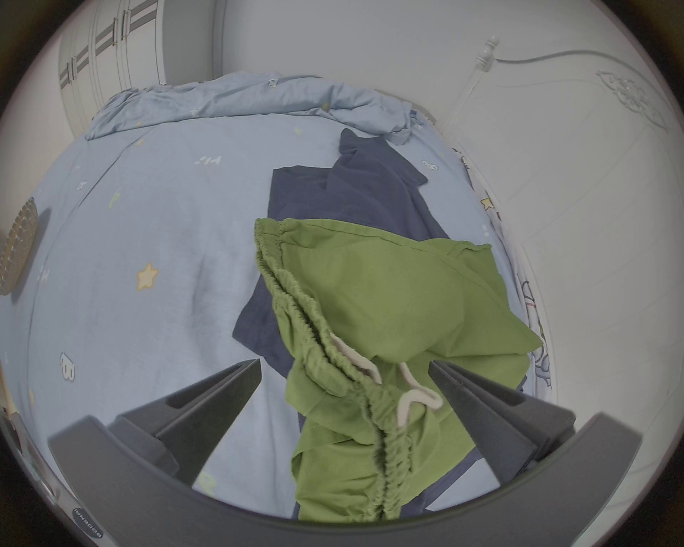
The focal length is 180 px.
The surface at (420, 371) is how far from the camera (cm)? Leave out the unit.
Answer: 17.2
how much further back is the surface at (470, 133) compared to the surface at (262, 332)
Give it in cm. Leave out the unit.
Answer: 34.3
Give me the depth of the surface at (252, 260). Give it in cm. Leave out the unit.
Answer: 20.5
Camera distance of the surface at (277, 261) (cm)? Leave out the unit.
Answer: 16.2
